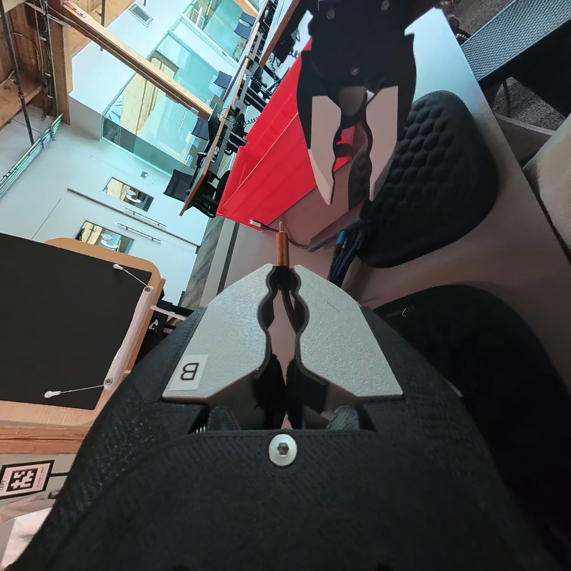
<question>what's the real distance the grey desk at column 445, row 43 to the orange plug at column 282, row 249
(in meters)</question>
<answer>~0.355 meters</answer>
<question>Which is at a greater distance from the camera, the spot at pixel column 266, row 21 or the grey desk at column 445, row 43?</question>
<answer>the spot at pixel column 266, row 21</answer>
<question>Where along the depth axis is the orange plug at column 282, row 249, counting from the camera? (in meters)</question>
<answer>~0.135 meters</answer>
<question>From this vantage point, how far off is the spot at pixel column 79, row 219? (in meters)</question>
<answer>~4.187 meters</answer>
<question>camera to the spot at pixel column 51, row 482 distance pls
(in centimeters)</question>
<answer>~203.8 centimeters</answer>
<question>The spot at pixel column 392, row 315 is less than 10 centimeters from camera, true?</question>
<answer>no</answer>
